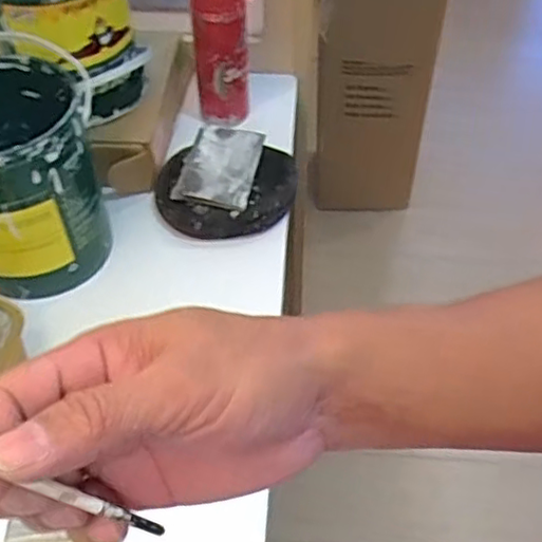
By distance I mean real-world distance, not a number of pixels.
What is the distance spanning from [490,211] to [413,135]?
0.36 meters

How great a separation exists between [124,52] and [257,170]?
0.21m

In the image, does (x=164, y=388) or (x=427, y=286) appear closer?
(x=164, y=388)

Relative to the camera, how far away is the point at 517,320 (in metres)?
0.33

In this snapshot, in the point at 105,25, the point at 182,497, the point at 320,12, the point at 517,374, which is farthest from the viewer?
the point at 320,12

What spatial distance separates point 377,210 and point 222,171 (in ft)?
3.62

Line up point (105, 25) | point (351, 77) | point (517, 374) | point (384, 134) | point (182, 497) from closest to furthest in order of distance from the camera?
point (182, 497)
point (517, 374)
point (105, 25)
point (351, 77)
point (384, 134)

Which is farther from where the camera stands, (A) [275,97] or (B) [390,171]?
(B) [390,171]

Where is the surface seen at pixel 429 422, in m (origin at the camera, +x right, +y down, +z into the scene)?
(0.072, 0.069, 0.312)

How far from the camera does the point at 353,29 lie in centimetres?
163.9

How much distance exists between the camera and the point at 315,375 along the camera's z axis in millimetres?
276

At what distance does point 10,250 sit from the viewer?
2.258 ft

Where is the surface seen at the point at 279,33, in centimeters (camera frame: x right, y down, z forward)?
(1.7, -46.3, 134.3)

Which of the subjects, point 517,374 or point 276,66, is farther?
point 276,66

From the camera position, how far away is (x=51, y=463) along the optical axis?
0.726 feet

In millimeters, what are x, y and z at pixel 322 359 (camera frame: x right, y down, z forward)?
(21, 36, 281)

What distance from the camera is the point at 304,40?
1.39m

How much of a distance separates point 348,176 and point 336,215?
0.12 metres

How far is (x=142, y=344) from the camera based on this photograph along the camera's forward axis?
0.26m

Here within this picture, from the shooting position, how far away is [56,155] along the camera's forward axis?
644 mm

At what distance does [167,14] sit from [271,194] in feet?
1.15

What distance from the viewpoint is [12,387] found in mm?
252

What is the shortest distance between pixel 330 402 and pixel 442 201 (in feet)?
5.51
